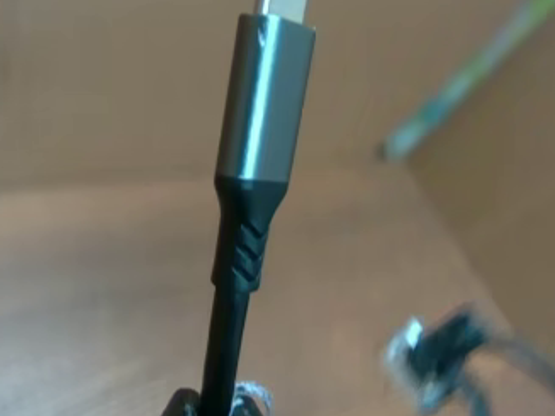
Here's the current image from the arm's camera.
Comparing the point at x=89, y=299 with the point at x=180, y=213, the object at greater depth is the point at x=180, y=213.
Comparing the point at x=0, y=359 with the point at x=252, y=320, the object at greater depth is the point at x=252, y=320.
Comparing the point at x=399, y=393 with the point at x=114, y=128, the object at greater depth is the point at x=399, y=393.
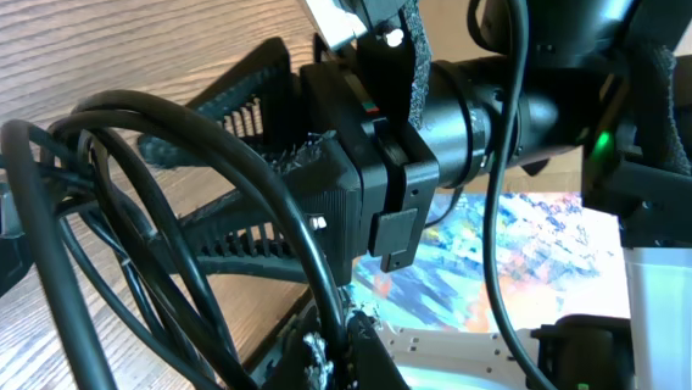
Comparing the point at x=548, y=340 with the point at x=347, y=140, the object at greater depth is the point at x=548, y=340.
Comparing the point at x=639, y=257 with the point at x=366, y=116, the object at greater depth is the point at x=639, y=257.
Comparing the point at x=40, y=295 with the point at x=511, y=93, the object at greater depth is the point at x=40, y=295.
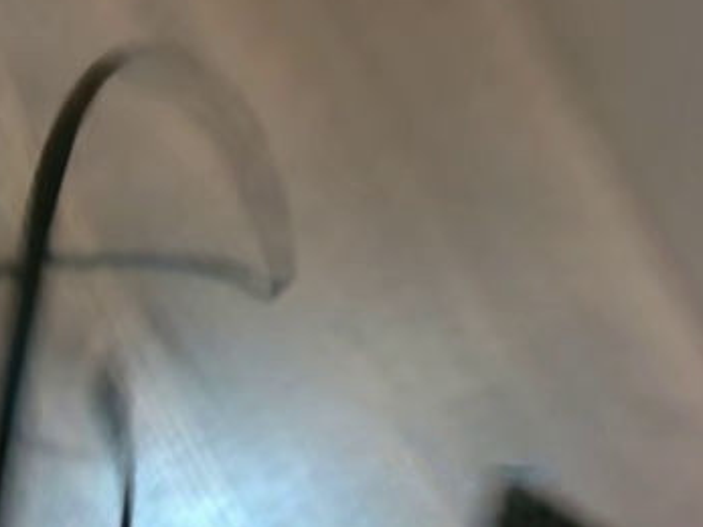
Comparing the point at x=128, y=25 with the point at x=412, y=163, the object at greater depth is the point at x=412, y=163.
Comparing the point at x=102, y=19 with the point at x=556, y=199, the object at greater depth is the point at x=556, y=199.
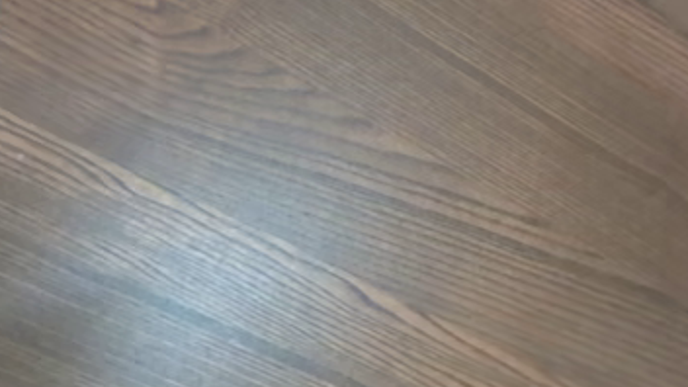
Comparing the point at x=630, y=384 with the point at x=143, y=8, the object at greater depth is the point at x=630, y=384.
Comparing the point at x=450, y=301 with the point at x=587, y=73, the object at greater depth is the point at x=587, y=73.
